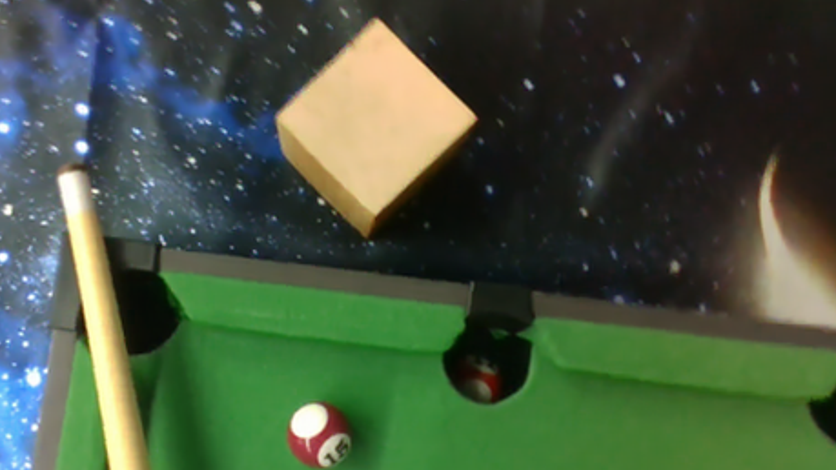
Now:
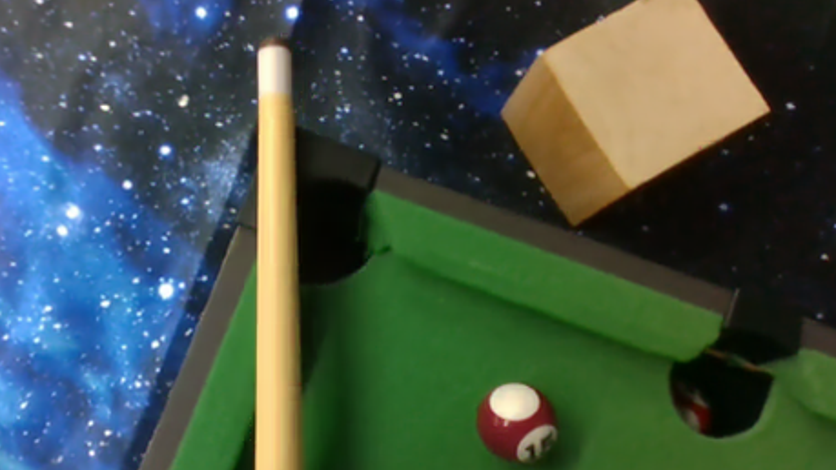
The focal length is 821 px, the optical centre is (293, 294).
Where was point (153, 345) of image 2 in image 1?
[33, 428]
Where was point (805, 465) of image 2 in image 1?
[568, 408]
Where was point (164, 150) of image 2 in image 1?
[2, 257]
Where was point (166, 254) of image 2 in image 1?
[26, 347]
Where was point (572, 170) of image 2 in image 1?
[340, 199]
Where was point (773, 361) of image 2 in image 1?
[522, 331]
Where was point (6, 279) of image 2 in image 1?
out of view
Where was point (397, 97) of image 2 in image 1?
[192, 162]
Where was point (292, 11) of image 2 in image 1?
[82, 108]
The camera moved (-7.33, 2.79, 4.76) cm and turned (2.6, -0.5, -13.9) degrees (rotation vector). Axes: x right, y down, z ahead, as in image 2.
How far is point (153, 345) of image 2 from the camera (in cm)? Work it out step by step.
Match in image 1: (33, 428)
Lens distortion: small
Without the rotation = (33, 428) rotated by (-2.6, 0.5, 13.9) degrees = (10, 400)
Shift in x = 10 − 153 = -143 px
Pixels from centre = 10 − 293 = -283 px
Depth = (focal length × move right − pixels from centre × move ahead) / shift = (821 × (-7.33) − (-283) × 4.76) / (-143) = (-6017.93 − (-1347.08)) / (-143) = -4670.85 / (-143) = 32.7 cm
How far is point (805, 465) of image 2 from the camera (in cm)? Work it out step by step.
Match in image 1: (568, 408)
Lens distortion: small
Without the rotation = (568, 408) rotated by (-2.6, 0.5, 13.9) degrees = (538, 511)
Shift in x = 538 − 805 = -267 px
Pixels from centre = 538 − 293 = 245 px
Depth = (focal length × move right − pixels from centre × move ahead) / shift = (821 × (-7.33) − 245 × 4.76) / (-267) = (-6017.93 − 1166.2) / (-267) = -7184.13 / (-267) = 26.9 cm
